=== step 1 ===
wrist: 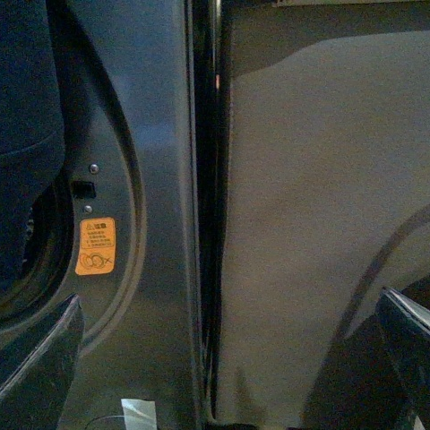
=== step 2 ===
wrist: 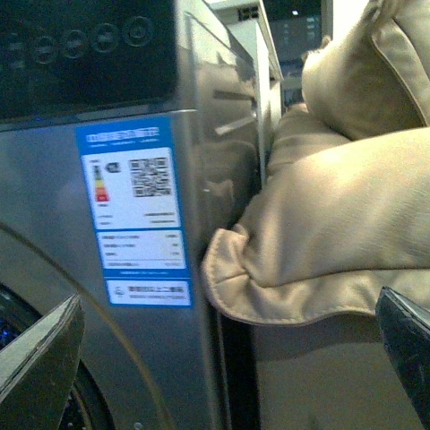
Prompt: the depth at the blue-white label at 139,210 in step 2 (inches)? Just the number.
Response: 10

